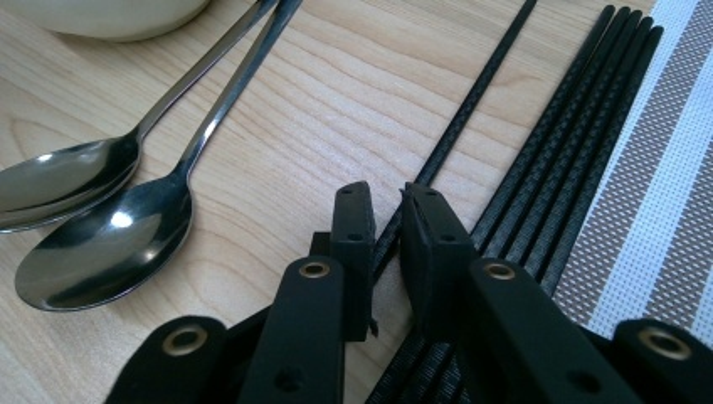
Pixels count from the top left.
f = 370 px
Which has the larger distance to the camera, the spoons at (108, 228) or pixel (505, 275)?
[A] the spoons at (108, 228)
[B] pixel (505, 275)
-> [A] the spoons at (108, 228)
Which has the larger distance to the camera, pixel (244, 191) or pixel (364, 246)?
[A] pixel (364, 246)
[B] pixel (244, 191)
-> [B] pixel (244, 191)
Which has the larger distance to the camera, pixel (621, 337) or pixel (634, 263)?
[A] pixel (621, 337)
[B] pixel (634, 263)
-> [B] pixel (634, 263)
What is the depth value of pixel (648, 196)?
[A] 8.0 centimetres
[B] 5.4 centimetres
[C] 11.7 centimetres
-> [C] 11.7 centimetres
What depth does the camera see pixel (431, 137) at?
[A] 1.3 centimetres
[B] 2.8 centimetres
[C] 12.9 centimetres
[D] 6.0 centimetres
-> [C] 12.9 centimetres
